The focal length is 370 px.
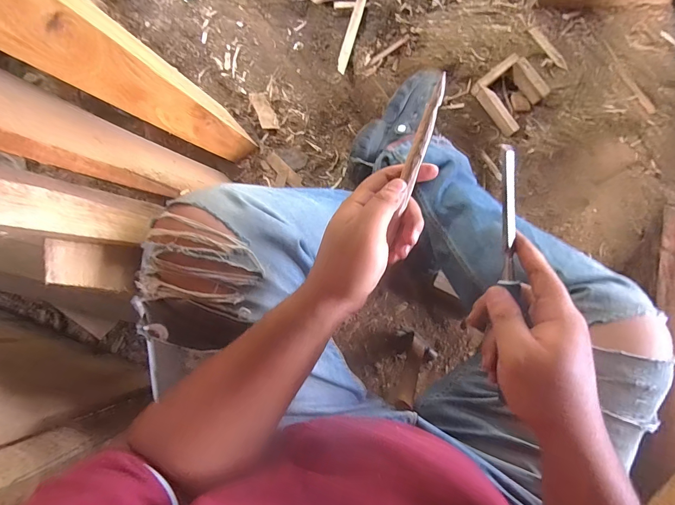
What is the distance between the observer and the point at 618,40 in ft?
3.007

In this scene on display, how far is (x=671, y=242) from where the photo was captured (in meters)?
0.772

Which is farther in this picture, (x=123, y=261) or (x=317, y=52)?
(x=317, y=52)

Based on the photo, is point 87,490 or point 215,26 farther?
point 215,26

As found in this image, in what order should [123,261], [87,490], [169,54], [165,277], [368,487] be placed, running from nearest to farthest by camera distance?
1. [87,490]
2. [368,487]
3. [165,277]
4. [123,261]
5. [169,54]

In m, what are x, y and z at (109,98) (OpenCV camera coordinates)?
(-0.262, -0.178, 0.428)

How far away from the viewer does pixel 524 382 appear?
0.929 ft

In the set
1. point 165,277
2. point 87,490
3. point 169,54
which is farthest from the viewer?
point 169,54

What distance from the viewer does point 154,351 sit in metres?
0.406

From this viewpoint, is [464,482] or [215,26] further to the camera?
[215,26]

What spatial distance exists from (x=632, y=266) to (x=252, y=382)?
0.830 metres

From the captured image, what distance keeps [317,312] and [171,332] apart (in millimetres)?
169

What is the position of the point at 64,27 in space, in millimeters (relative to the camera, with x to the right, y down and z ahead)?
(-245, -203, 334)

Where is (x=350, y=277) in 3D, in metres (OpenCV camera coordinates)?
(0.010, 0.020, 0.302)

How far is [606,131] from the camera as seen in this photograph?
2.775 feet

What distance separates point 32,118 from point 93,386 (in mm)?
352

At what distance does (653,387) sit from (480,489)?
240 millimetres

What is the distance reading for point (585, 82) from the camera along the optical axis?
2.894ft

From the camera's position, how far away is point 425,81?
0.706m

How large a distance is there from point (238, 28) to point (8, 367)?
803 mm

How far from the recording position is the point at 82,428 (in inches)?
16.29

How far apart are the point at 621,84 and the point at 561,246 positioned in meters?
0.634

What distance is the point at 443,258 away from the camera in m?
0.586
